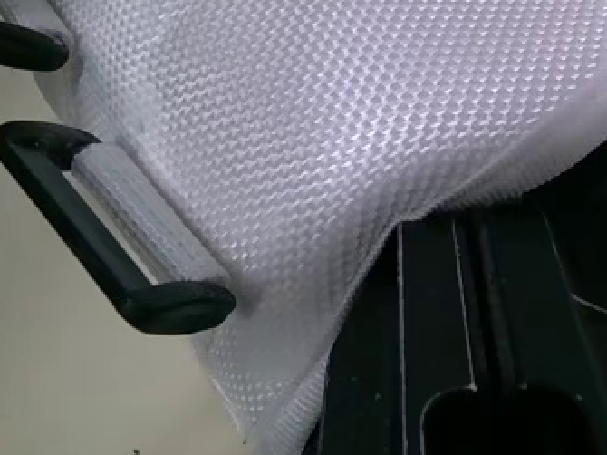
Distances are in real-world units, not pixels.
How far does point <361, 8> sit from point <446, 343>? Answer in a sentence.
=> Point <361, 8> lies at a distance from point <446, 343> of about 1.9 inches.
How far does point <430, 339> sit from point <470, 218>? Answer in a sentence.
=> Point <430, 339> lies at a distance from point <470, 218> of about 0.8 inches.
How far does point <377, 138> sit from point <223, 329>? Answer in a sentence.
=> Point <377, 138> lies at a distance from point <223, 329> of about 1.2 inches.
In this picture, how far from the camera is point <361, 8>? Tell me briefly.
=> The distance from the camera to point <361, 8> is 3.6 inches.
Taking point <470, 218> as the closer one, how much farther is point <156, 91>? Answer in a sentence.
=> Along the optical axis, point <156, 91> is offset behind point <470, 218> by 0.8 inches.
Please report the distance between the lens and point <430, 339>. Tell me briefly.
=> Point <430, 339> lies at roughly 2.6 inches from the camera.
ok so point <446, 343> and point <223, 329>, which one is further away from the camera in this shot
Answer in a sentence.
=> Between point <223, 329> and point <446, 343>, the one that lies farther from the camera is point <223, 329>.
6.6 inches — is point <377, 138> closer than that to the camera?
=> yes
